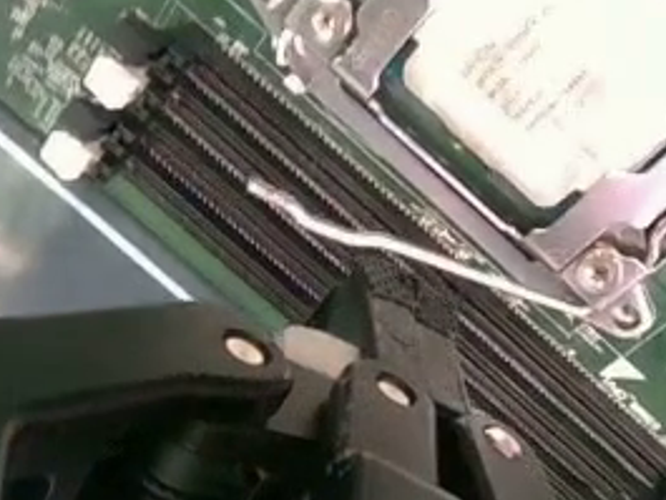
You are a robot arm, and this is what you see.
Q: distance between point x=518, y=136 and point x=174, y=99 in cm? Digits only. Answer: 7.0
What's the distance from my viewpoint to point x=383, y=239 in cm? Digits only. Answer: 20.7
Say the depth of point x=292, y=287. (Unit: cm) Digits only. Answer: 22.1
